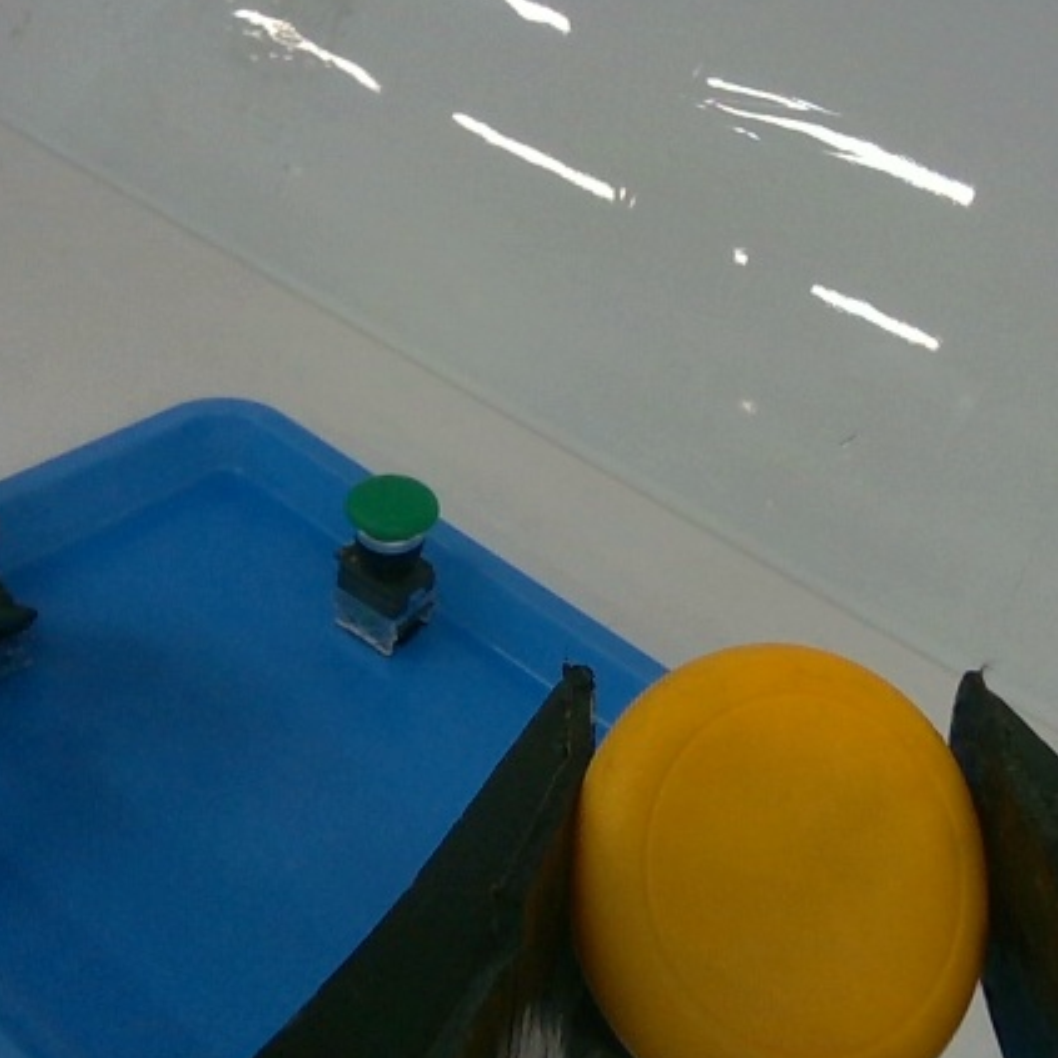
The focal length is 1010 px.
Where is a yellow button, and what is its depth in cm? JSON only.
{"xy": [781, 861], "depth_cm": 8.0}
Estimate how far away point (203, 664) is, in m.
0.419
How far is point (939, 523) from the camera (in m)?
0.550
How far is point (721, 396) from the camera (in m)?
0.584
